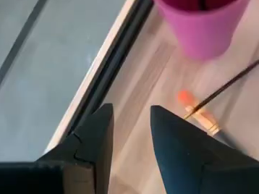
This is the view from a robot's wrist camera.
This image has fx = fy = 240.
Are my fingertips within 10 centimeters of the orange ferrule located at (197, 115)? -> No
